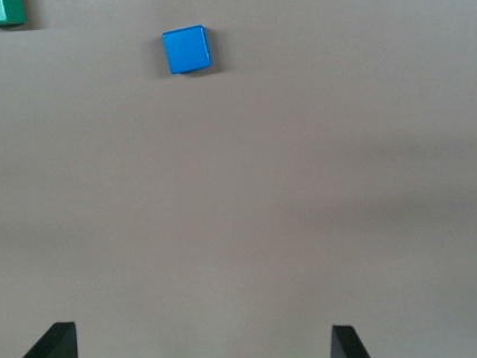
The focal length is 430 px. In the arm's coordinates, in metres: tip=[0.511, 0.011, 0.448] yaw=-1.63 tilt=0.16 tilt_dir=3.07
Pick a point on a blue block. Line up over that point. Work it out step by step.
Blue block: pixel (185, 45)
Spot straight below the gripper: (226, 133)
Error right in the picture ≈ -0.046 m
Error up in the picture ≈ 0.116 m
Picture right, in the arm's axes = (cos(yaw), sin(yaw)) = (cos(-1.63), sin(-1.63)) = (-0.059, -0.998)
Picture up, in the arm's axes = (-sin(yaw), cos(yaw)) = (0.998, -0.059)
Move = error right · picture right + error up · picture up = -0.046 · (-0.059, -0.998) + 0.116 · (0.998, -0.059) = (0.118, 0.039) m
Goal = tip + move = (0.511, 0.011) + (0.118, 0.039) = (0.629, 0.050) m
Length of the move = √(0.118² + 0.039²) = 0.124 m
Lined up before moving (within 0.02 m)? 0.124 ≥ 0.02, so no
